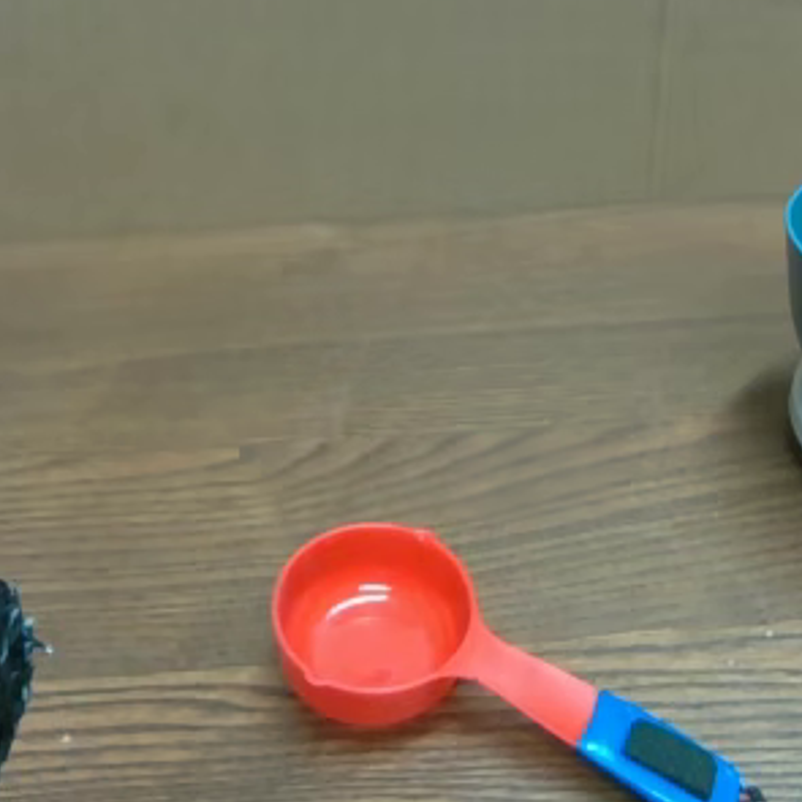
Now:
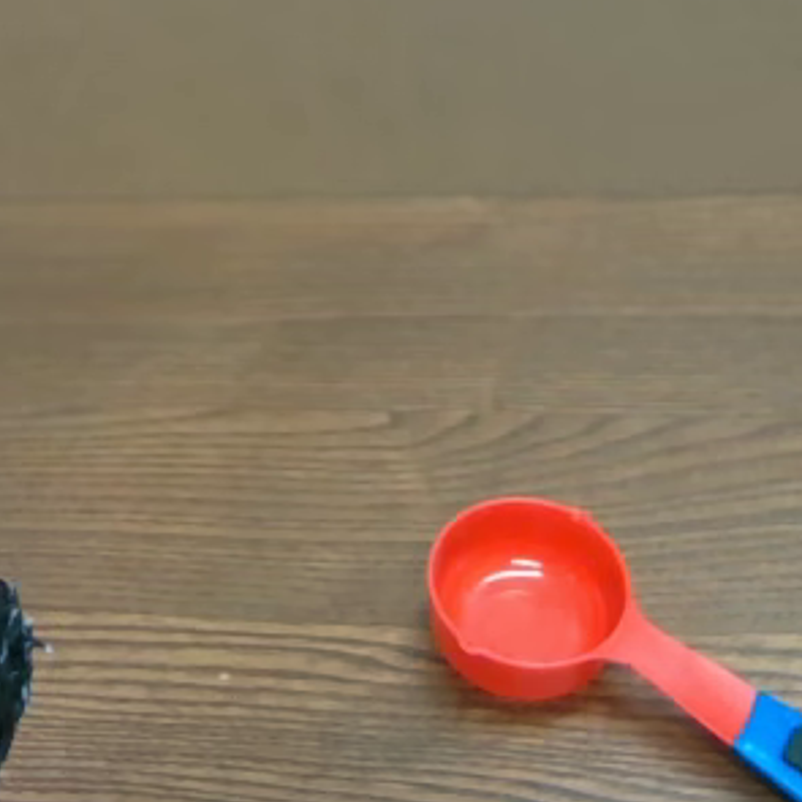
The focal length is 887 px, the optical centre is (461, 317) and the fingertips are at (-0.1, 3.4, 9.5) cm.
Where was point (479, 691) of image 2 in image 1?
[332, 723]
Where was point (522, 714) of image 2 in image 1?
[376, 740]
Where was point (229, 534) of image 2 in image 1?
[71, 588]
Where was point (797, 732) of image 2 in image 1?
[637, 726]
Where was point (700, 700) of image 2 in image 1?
[544, 706]
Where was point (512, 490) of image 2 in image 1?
[361, 516]
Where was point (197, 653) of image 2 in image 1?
[36, 718]
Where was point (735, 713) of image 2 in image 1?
[578, 715]
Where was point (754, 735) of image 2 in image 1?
[596, 734]
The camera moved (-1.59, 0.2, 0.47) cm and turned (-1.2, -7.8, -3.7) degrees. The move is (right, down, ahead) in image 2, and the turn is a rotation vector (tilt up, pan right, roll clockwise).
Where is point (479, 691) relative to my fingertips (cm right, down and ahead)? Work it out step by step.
In image 1: (332, 723)
Lens distortion: small
With the camera's turn undone = (332, 723) rotated by (1.2, 7.8, 3.7) degrees = (429, 691)
Shift in x = 429 - 479 = -50 px
Pixels from centre = 429 - 461 = -32 px
Depth = (focal length * move right - pixels from centre * move ahead) / shift = (887 * (-1.59) - (-32) * 0.47) / (-50) = (-1410.33 - (-15.04)) / (-50) = -1395.29 / (-50) = 27.9 cm
Right of the camera = (x - centre x) * depth / focal length = (479 - 461) * 27.9 / 887 = 0.6 cm
Down from the camera = (y - centre y) * depth / focal length = (691 - 317) * 27.9 / 887 = 11.8 cm
Offset = (right, down, depth) - fingertips = (0.6, 11.8, 27.9) - (-0.1, 3.4, 9.5) = (0.7, 8.4, 18.4) cm
Would closing now pinch that exact spot? no
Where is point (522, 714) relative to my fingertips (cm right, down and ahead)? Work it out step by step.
In image 1: (376, 740)
Lens distortion: small
With the camera's turn undone = (376, 740) rotated by (1.2, 7.8, 3.7) degrees = (471, 713)
Shift in x = 471 - 522 = -51 px
Pixels from centre = 471 - 461 = 10 px
Depth = (focal length * move right - pixels from centre * move ahead) / shift = (887 * (-1.59) - 10 * 0.47) / (-51) = (-1410.33 - 4.7) / (-51) = -1415.03 / (-51) = 27.7 cm
Right of the camera = (x - centre x) * depth / focal length = (522 - 461) * 27.7 / 887 = 1.9 cm
Down from the camera = (y - centre y) * depth / focal length = (714 - 317) * 27.7 / 887 = 12.4 cm
Offset = (right, down, depth) - fingertips = (1.9, 12.4, 27.7) - (-0.1, 3.4, 9.5) = (2.0, 9.0, 18.2) cm
Would closing now pinch that exact spot? no
